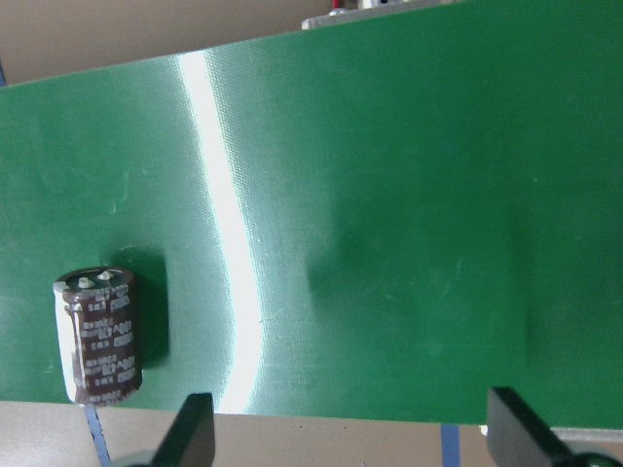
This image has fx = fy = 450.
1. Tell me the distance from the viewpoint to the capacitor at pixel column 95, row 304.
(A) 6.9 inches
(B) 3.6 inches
(A)
